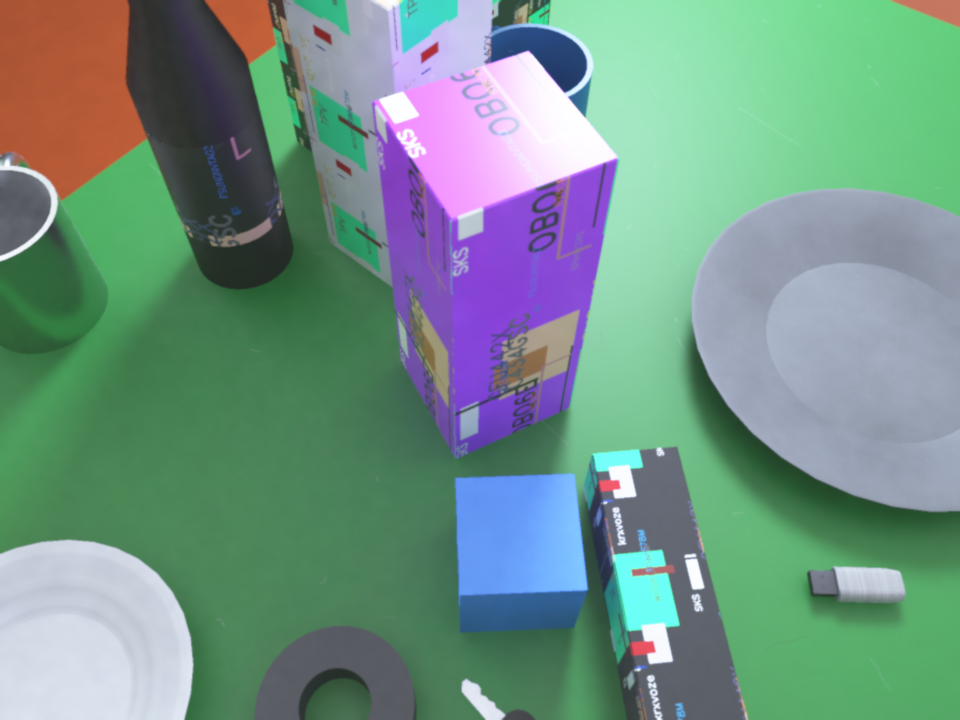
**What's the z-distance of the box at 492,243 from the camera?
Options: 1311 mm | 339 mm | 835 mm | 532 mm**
339 mm

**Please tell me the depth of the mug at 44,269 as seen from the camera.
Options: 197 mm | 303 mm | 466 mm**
466 mm

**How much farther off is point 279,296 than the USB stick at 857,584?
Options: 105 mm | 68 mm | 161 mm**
105 mm

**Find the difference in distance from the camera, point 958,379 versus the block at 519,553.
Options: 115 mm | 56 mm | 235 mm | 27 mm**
115 mm

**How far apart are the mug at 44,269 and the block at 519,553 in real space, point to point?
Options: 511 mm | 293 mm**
293 mm

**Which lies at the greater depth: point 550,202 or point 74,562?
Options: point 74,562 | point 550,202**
point 74,562

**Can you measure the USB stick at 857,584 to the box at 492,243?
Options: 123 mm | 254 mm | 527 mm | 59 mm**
254 mm

